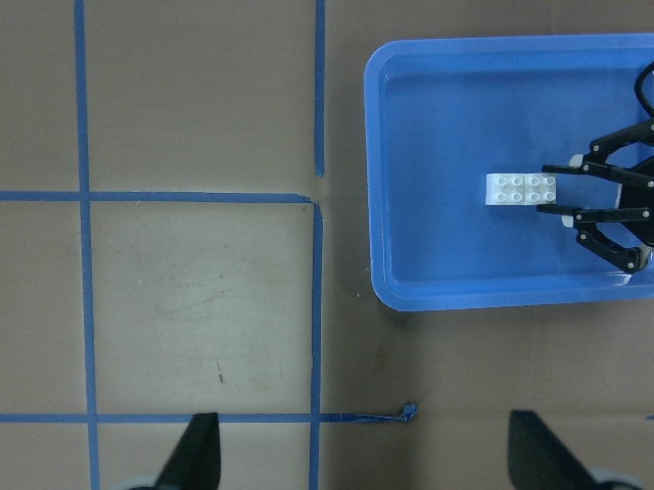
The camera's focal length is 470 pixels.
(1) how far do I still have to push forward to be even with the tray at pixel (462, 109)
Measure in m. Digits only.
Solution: 0.352
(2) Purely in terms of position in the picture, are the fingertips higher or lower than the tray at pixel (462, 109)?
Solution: lower
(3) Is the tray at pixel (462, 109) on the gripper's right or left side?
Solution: right
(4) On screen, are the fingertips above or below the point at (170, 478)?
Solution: above
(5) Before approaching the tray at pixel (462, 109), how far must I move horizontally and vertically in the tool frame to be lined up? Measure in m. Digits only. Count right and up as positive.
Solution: (0.126, 0.165)
